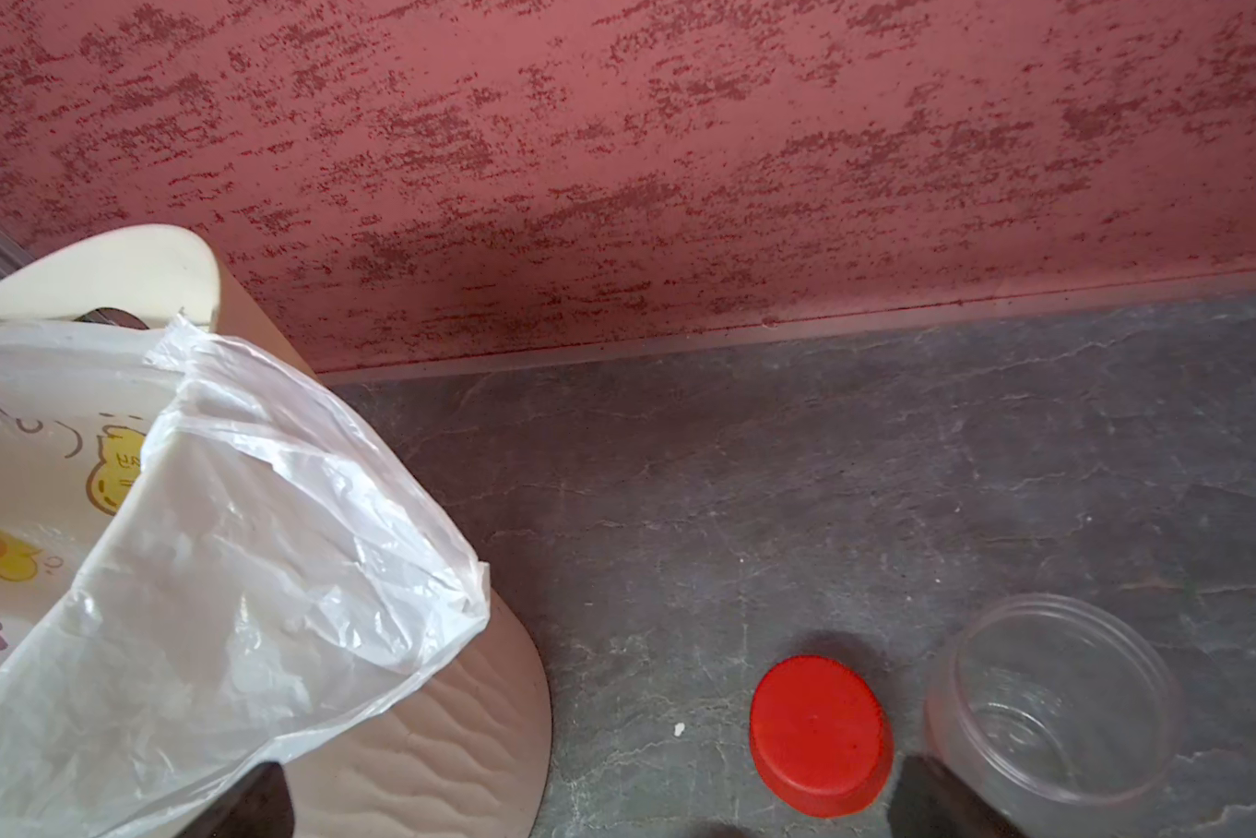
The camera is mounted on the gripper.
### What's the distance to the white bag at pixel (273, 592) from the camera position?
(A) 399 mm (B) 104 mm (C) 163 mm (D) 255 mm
C

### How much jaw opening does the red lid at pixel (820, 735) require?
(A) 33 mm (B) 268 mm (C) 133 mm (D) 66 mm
D

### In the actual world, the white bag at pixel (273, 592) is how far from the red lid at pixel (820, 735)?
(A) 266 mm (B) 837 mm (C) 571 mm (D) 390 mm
A

